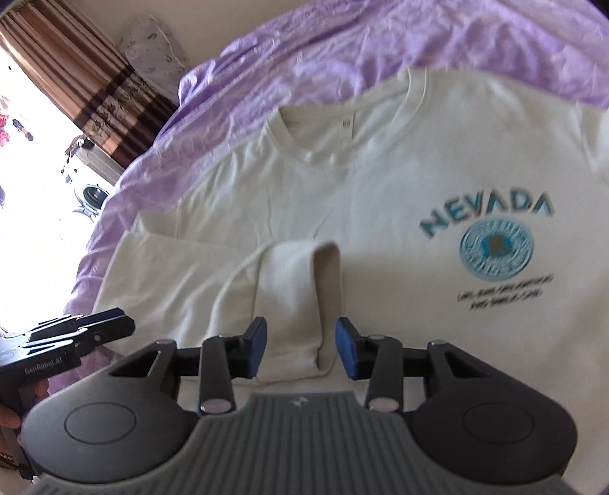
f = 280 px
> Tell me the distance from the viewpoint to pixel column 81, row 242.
Roughly 1.955 metres.
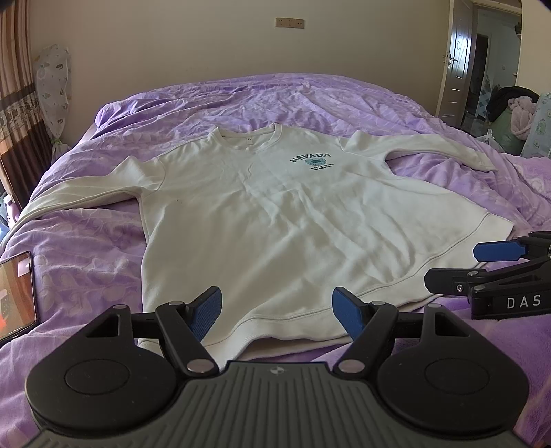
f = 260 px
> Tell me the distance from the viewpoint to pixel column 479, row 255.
Roughly 0.194 metres.
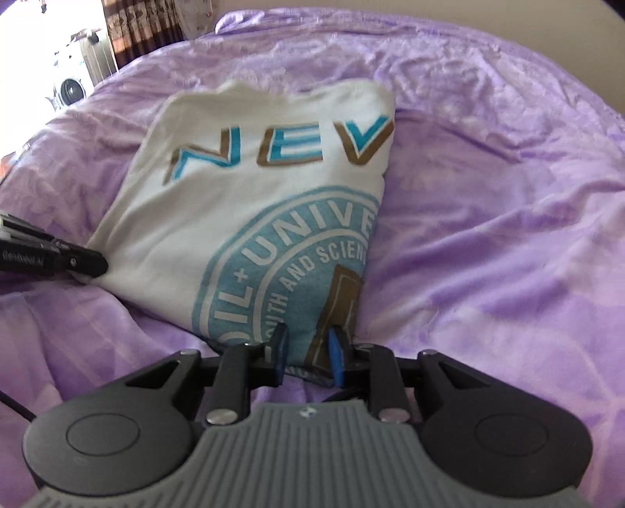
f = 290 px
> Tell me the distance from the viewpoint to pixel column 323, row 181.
Roughly 0.194 metres.
